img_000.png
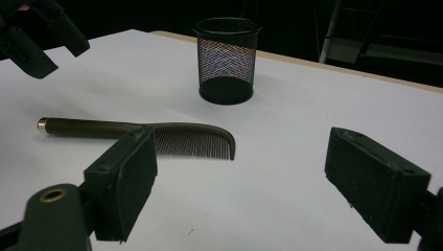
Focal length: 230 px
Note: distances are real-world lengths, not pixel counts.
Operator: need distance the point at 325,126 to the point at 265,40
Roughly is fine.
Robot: 191cm
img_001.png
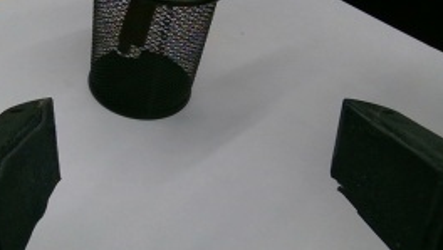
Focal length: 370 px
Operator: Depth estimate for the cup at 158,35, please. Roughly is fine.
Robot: 22cm
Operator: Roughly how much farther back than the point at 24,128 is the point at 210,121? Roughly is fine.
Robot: 21cm
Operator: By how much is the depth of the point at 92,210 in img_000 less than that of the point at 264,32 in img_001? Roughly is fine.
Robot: 35cm
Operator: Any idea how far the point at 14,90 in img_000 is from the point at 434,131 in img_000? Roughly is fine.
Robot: 58cm
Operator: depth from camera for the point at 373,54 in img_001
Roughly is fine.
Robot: 44cm
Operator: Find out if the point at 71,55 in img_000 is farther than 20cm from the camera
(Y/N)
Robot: Y
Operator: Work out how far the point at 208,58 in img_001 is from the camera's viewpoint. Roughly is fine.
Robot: 35cm
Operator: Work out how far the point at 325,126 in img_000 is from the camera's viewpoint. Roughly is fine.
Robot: 28cm
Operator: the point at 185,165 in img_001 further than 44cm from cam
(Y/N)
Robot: N
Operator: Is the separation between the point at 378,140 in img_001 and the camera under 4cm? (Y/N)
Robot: N
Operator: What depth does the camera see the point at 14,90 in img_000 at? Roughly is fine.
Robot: 35cm
